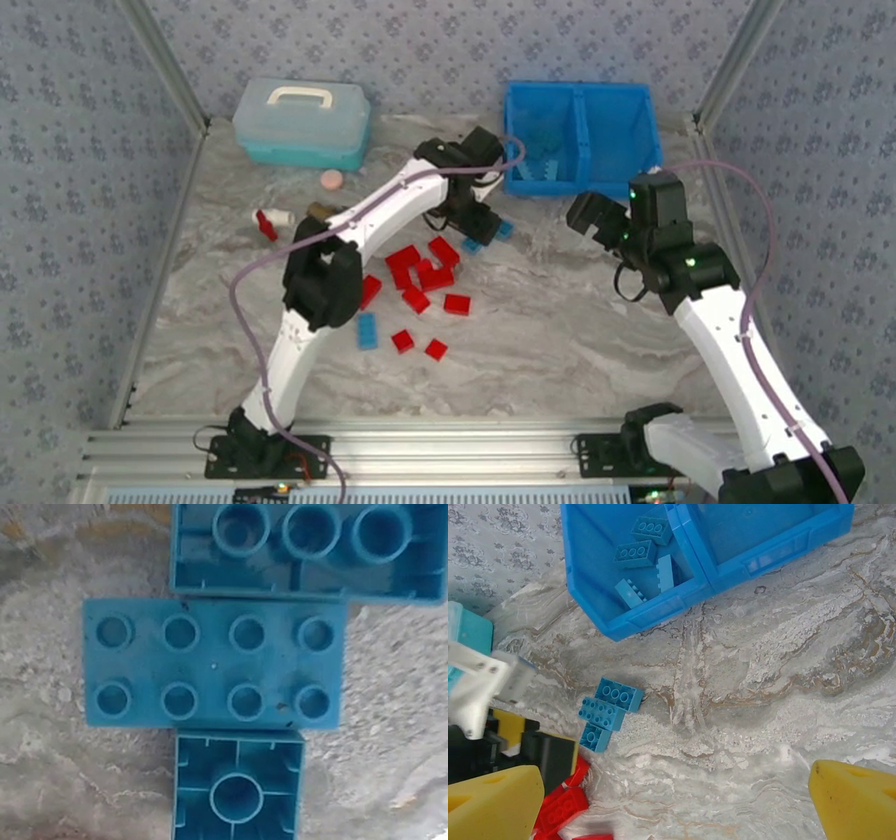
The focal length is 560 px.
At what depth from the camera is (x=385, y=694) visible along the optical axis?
0.158m

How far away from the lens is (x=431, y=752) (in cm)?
16.1

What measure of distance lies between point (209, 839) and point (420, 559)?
0.086 meters

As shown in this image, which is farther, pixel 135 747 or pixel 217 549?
pixel 135 747

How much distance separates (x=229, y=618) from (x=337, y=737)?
51mm

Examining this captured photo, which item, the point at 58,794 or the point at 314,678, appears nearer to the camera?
the point at 314,678

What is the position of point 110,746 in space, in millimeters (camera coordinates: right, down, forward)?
(-32, 21, 156)

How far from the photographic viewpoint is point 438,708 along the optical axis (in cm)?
16.0

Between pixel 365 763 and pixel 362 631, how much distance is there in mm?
38

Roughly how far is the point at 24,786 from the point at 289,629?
0.088m

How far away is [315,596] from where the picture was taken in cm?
12.9

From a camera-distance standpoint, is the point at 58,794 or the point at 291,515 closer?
the point at 291,515

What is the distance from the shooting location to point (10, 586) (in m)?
0.150

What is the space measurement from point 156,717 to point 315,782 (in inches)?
2.12

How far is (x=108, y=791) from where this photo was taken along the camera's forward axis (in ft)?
0.518

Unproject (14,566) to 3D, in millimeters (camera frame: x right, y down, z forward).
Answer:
(-57, -28, 149)

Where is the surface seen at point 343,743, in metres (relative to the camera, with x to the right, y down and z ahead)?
(0.034, 0.021, 0.160)

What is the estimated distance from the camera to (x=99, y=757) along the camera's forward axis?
0.157 meters

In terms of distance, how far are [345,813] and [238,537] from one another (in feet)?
0.279

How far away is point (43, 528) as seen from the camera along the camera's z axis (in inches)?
5.84

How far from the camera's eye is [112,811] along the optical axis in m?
0.159
